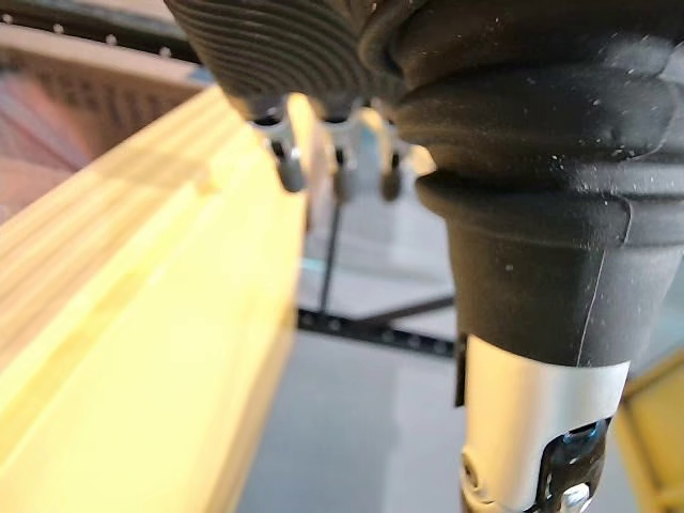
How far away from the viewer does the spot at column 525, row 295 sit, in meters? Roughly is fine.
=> approximately 0.07 meters
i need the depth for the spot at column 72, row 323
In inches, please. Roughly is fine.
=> approximately 4 inches
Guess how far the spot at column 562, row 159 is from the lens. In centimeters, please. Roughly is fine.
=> approximately 5 centimeters
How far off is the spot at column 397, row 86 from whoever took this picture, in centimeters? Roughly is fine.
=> approximately 8 centimeters
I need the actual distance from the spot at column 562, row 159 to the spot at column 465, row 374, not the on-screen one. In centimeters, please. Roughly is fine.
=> approximately 6 centimeters
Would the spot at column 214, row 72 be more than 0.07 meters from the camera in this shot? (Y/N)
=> Y
